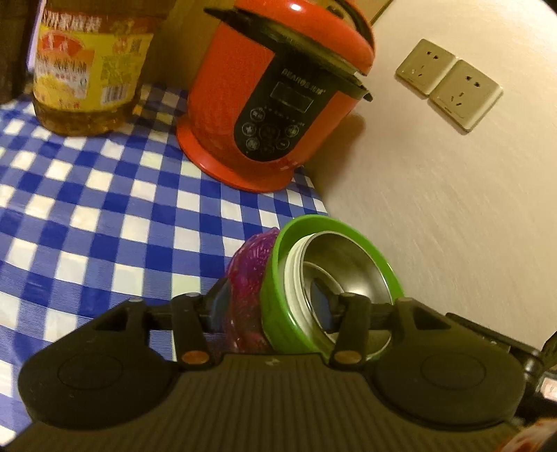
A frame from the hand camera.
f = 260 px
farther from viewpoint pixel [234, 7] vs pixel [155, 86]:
Pixel [155, 86]
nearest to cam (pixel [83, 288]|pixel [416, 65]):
Pixel [83, 288]
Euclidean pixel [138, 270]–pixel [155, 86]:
13.6 in
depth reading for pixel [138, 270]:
8.1 in
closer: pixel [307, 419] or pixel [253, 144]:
Pixel [307, 419]
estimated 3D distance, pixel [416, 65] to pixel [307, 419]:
16.9 in
